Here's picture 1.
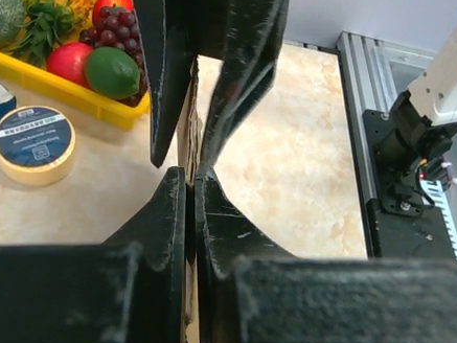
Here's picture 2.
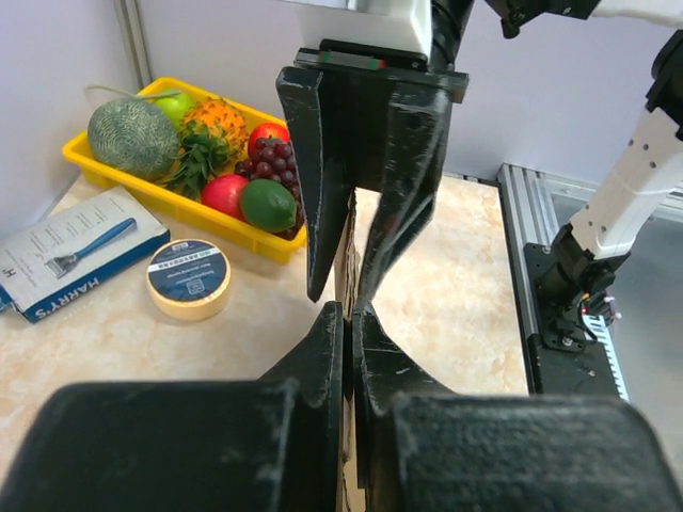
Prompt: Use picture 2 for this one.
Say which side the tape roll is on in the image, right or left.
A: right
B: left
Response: B

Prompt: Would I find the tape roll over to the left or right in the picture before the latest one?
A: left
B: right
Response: A

